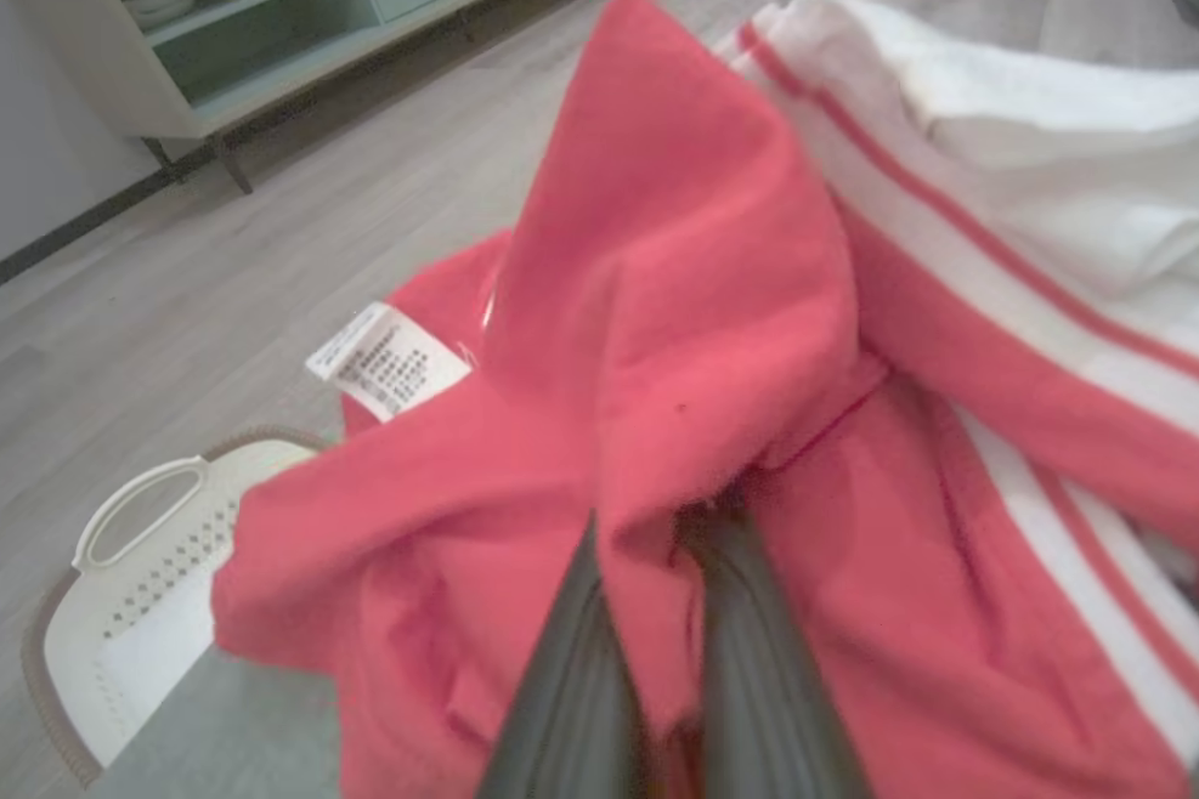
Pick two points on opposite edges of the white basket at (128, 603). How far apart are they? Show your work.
True size ≈ 24.0 cm
Opposite edges: (46, 729), (238, 435)
Apparent size = √((238 − 46)² + (729 − 435)²) = 351 px
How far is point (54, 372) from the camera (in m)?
0.931
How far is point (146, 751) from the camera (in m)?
0.132
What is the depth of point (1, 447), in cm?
81.9
